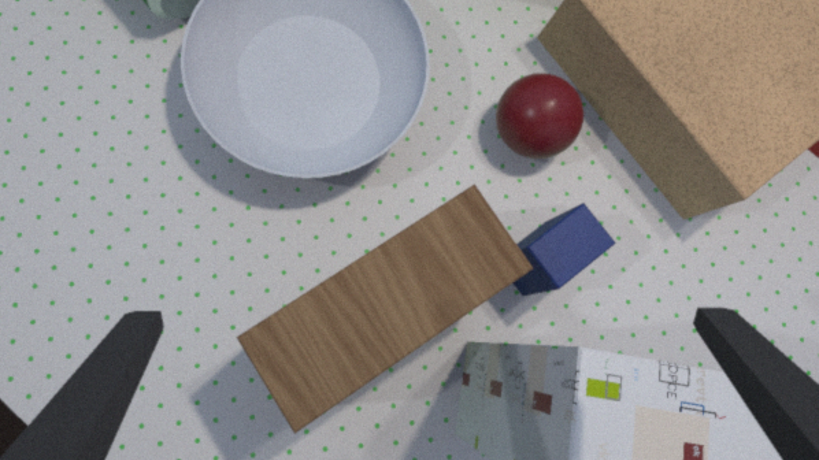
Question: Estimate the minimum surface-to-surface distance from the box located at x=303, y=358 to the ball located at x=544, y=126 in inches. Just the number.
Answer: 1.9

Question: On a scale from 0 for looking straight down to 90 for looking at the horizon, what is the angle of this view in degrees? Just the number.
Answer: 12

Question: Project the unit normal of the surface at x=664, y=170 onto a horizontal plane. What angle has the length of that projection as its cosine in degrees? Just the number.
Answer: 0

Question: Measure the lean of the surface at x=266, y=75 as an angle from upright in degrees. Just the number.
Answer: 90

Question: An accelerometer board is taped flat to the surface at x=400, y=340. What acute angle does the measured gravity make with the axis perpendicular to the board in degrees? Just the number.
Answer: 0

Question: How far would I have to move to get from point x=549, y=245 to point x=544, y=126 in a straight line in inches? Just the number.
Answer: 2.3

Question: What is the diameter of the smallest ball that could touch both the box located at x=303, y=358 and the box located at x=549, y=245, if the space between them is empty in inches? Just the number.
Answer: 0.5

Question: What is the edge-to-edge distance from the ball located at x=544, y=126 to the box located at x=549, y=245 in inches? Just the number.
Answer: 1.1

